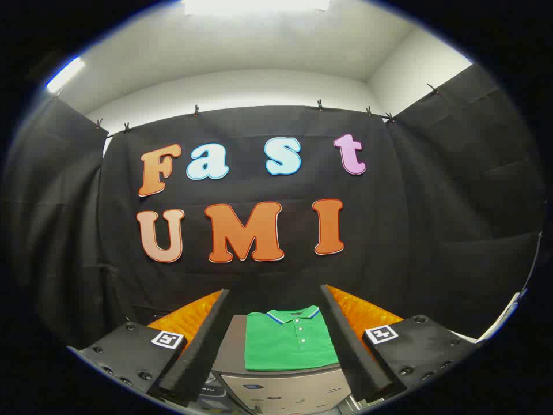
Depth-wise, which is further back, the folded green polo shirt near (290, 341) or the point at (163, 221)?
the point at (163, 221)

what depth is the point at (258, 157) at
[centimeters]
95.7 centimeters

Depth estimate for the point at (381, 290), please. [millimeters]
903 millimeters

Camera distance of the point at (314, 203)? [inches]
37.2 inches

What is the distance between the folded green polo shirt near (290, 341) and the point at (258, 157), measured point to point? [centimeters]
93.5 centimeters

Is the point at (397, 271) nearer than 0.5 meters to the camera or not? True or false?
false

